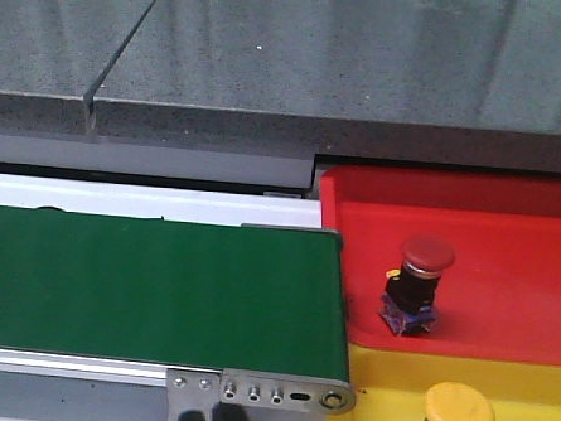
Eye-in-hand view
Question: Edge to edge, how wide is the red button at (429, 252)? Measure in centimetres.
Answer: 3.5 cm.

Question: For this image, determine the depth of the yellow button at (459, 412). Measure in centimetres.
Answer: 34.2 cm.

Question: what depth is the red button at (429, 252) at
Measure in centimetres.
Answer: 44.6 cm.

